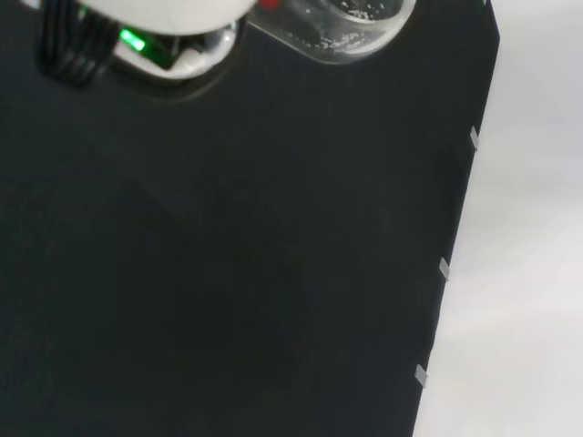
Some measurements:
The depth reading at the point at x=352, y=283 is 61.0 centimetres.
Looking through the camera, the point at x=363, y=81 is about 62.2 centimetres away.
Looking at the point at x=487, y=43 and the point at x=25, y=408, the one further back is the point at x=487, y=43.
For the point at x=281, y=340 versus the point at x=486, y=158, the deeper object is the point at x=486, y=158.
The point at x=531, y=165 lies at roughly 88.3 centimetres from the camera.
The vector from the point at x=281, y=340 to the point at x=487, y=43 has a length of 75.5 centimetres.
